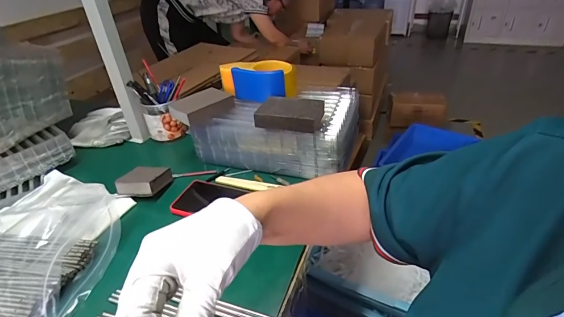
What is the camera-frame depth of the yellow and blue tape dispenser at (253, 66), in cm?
66.2
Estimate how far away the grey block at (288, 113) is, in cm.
55.8
